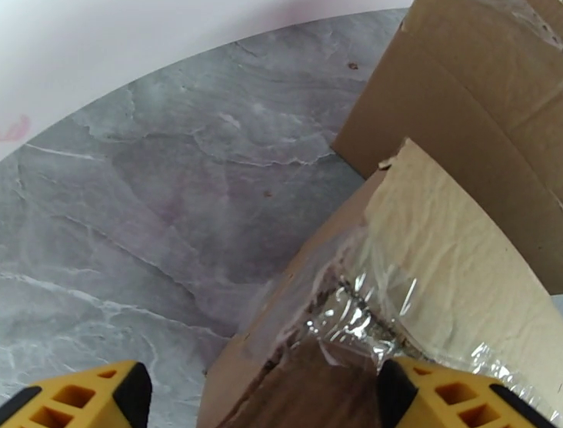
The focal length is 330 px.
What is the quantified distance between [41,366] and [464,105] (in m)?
0.359

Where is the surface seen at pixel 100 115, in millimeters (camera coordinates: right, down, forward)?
(-174, -97, 266)

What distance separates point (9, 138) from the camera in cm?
22.0

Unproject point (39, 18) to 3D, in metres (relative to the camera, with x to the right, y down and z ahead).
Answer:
(-0.181, -0.150, 0.152)

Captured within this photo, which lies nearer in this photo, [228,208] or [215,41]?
[228,208]

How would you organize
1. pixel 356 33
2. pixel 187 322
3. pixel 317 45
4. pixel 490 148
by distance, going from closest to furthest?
1. pixel 490 148
2. pixel 187 322
3. pixel 317 45
4. pixel 356 33

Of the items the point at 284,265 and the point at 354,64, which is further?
the point at 354,64

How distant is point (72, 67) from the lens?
0.218m

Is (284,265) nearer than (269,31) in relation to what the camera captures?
Yes

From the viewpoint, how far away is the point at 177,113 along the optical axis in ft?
0.922

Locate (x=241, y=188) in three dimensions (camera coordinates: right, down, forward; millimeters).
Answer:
(-33, -21, 270)

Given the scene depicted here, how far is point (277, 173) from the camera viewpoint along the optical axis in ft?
0.921

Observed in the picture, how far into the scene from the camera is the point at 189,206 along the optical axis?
25.7 centimetres

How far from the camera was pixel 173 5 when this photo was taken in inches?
9.15

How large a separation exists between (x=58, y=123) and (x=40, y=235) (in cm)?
11.6

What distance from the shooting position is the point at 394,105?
202 millimetres

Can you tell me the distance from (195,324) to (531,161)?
0.826 ft

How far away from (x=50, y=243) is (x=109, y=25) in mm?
194

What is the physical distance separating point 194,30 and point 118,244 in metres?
0.216

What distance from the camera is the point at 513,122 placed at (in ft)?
0.428

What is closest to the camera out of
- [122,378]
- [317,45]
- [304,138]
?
[122,378]

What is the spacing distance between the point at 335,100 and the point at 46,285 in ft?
1.074

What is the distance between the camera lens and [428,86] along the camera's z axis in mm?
165
